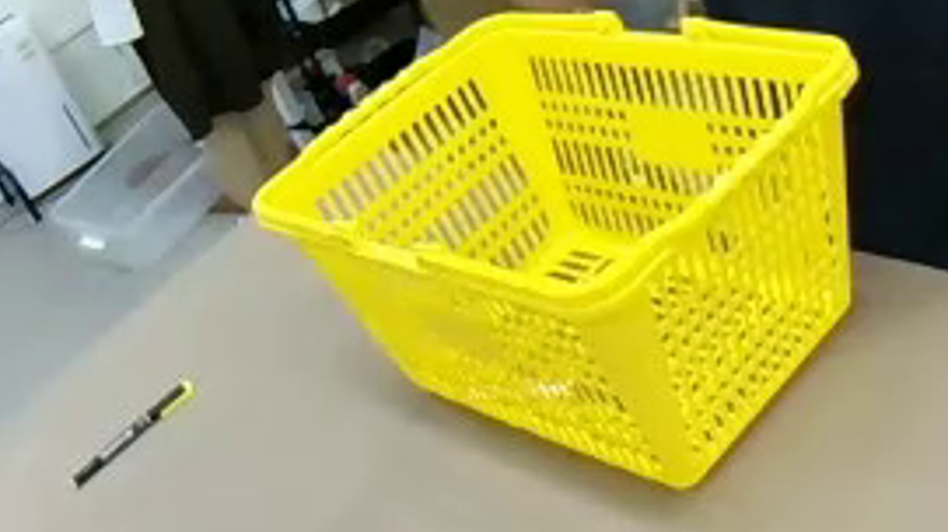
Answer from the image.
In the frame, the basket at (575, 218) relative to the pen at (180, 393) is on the right.
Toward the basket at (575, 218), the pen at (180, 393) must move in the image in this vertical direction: up.
